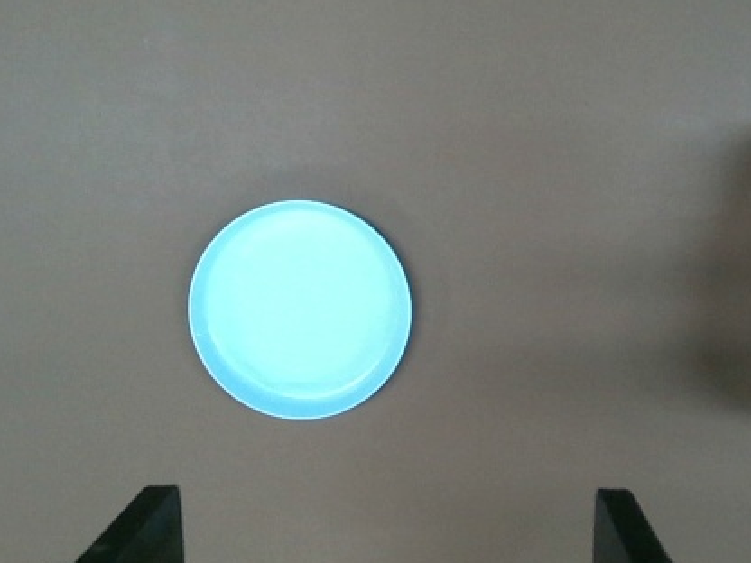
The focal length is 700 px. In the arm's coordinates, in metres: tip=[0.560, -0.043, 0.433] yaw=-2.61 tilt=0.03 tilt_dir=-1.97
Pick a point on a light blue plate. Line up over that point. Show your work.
Light blue plate: at (300, 291)
Going straight down, the gripper lands at: (407, 304)
Error right in the picture: about -0.091 m
Error up in the picture: about 0.012 m
Picture right, in the arm's axes = (cos(yaw), sin(yaw)) = (cos(-2.61), sin(-2.61)) = (-0.862, -0.507)
Picture up, in the arm's axes = (-sin(yaw), cos(yaw)) = (0.507, -0.862)
Move = error right * picture right + error up * picture up = -0.091 * (-0.862, -0.507) + 0.012 * (0.507, -0.862) = (0.085, 0.036) m
New position = tip + move = (0.560, -0.043) + (0.085, 0.036) = (0.645, -0.007) m
Distance to move = sqrt(0.085^2 + 0.036^2) = 0.092 m
Already lined up (within 0.02 m)? 0.092 >= 0.02, so no
